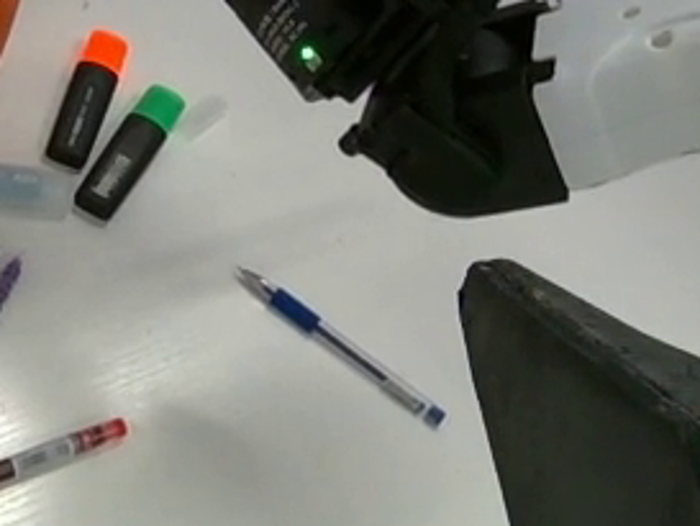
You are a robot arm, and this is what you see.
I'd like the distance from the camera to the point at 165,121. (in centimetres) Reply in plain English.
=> The range from the camera to the point at 165,121 is 58.0cm.
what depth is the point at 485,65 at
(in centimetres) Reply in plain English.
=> The z-distance from the camera to the point at 485,65 is 38.7cm.
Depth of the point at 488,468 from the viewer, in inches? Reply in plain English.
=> From the lens, the point at 488,468 is about 22.2in away.
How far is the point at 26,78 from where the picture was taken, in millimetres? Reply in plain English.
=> In this image, the depth of the point at 26,78 is roughly 570mm.
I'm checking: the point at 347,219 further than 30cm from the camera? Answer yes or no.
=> yes
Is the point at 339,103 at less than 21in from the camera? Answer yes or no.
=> no
